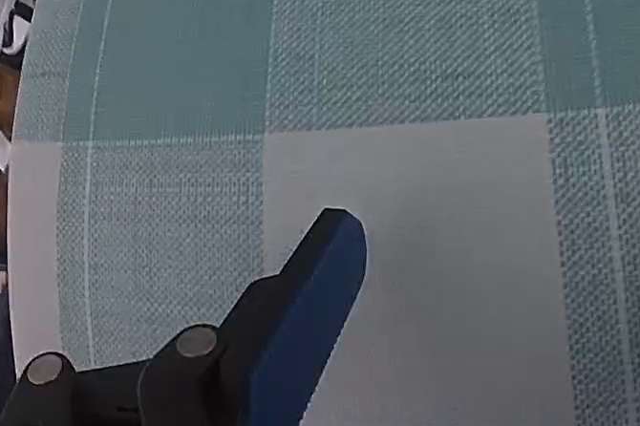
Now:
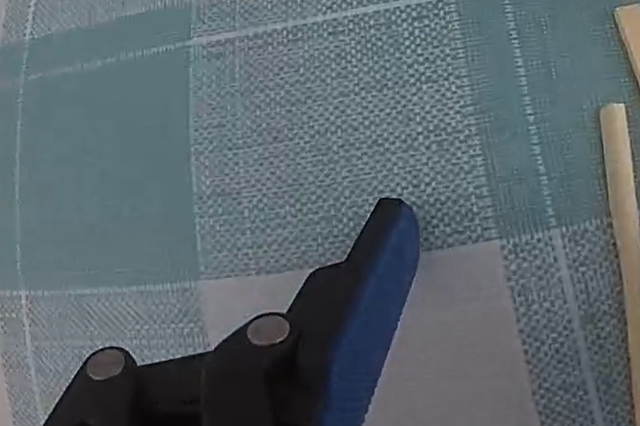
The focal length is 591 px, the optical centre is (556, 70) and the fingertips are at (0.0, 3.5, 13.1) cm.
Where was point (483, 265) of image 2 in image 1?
[529, 136]
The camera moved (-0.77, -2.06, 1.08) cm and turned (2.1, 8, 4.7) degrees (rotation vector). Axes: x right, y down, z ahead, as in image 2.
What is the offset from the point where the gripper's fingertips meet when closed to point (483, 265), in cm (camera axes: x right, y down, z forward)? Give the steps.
Same point in image 1: (529, 136)
Lens distortion: too large to triangulate
Estimated depth ≈ 12.0 cm
Right of the camera ≈ -1.6 cm
Down from the camera ≈ 4.1 cm
Offset = (right, down, depth) - fingertips = (-1.6, 4.1, 12.0) - (0.0, 3.5, 13.1) = (-1.6, 0.6, -1.1) cm
If I closed now, would that point be between the fingertips? yes
